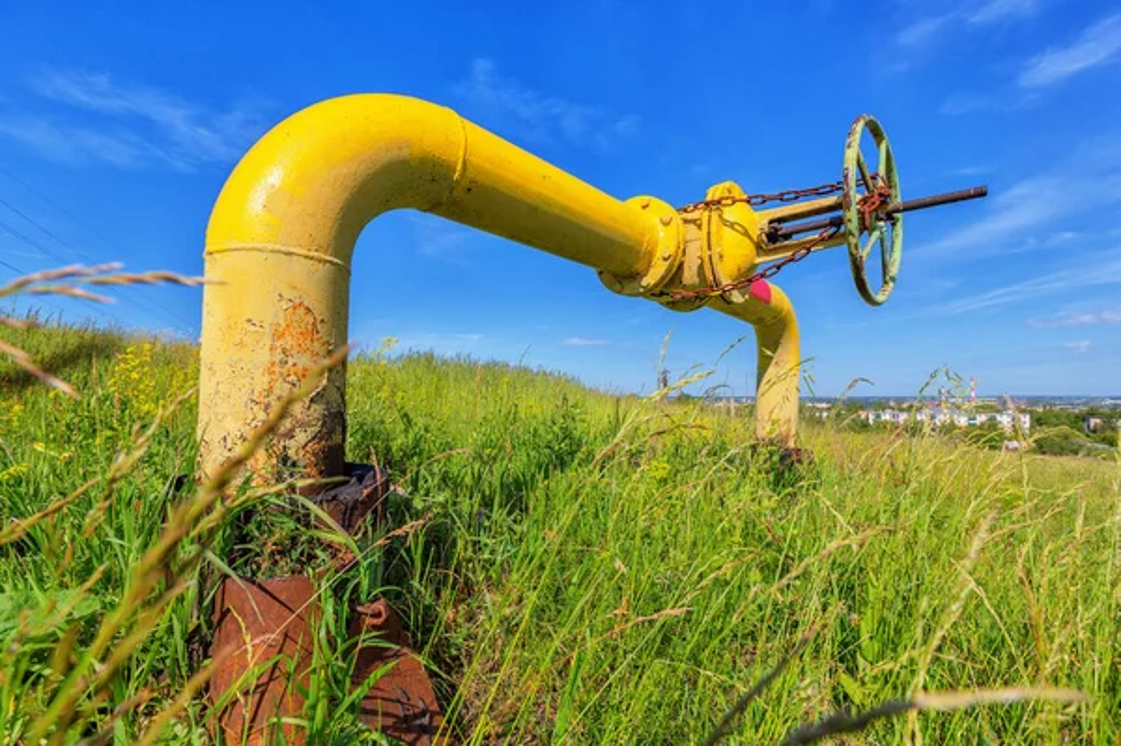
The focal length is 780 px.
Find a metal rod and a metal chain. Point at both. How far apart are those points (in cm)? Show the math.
Metal rod: pixel (888, 212), depth ≈ 221.2 cm
Metal chain: pixel (800, 253), depth ≈ 226.9 cm
Offset in the image plane ≈ 25.4 cm
Depth offset = 226.9 − 221.2 = 5.7 cm
Distance = √(offset in the image plane² + depth offset²) = √(25.4² + 5.7²) = 26.0 cm
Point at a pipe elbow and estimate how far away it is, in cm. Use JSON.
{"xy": [339, 174], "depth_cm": 126.9}
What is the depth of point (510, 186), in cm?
163.9
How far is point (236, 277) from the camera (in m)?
1.221
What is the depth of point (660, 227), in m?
2.294
